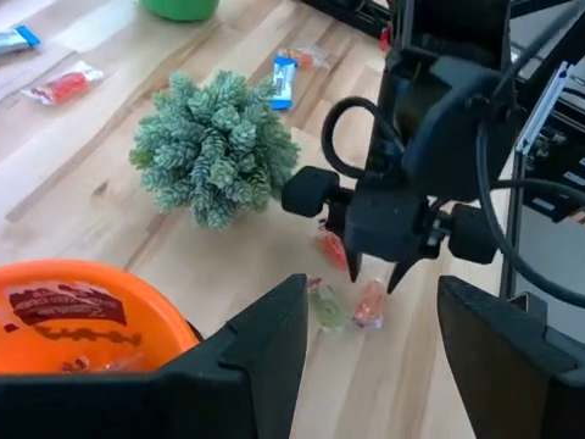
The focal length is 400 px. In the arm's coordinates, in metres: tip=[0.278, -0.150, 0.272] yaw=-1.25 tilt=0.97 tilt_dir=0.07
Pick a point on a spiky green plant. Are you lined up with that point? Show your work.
Spiky green plant: at (215, 153)
Where the gripper would land, going straight down: (239, 415)
Offset right in the picture ≈ -0.057 m
Offset up in the picture ≈ 0.171 m
Picture right, in the arm's axes = (cos(yaw), sin(yaw)) = (cos(-1.25), sin(-1.25)) = (0.315, -0.949)
Picture up, in the arm's axes = (-sin(yaw), cos(yaw)) = (0.949, 0.315)
Move = offset right * picture right + offset up * picture up = -0.057 * (0.315, -0.949) + 0.171 * (0.949, 0.315) = (0.144, 0.108) m
New position = tip + move = (0.278, -0.150) + (0.144, 0.108) = (0.422, -0.042) m
Distance to move = sqrt(0.144^2 + 0.108^2) = 0.180 m
Lined up (within 0.02 m)? 0.180 >= 0.02, so no
